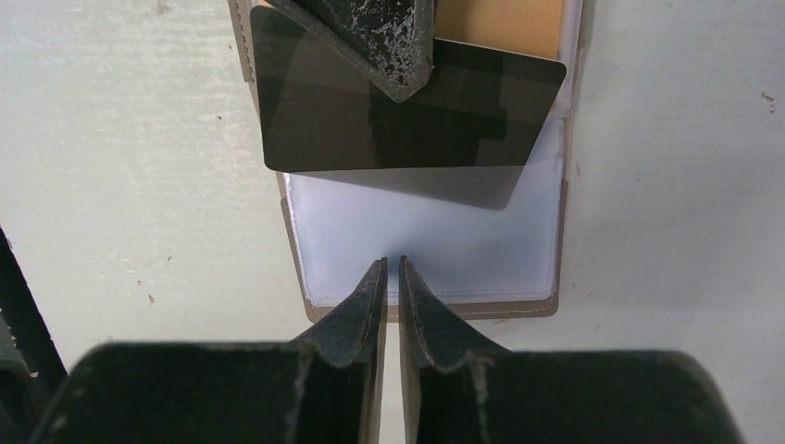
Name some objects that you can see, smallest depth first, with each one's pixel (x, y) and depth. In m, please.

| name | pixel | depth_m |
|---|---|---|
| orange cardboard piece | [529, 27] | 0.112 |
| white rectangular box | [482, 263] | 0.150 |

